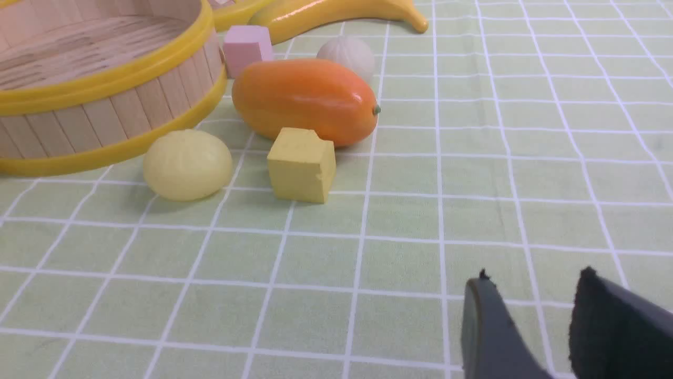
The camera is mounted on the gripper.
Point (451, 343) sits 9 inches from the camera.
Of point (339, 303) and the yellow bun @ (186, 164), the camera is closer to point (339, 303).
The camera is separated from point (537, 241) by 11 inches.
Seen from the camera, point (327, 260) lies at a depth of 11 inches.
The depth of point (87, 207) is 13 inches.
The estimated depth of point (80, 58) from the camera is 17 inches.
Point (441, 352) appears at a camera distance of 9 inches.
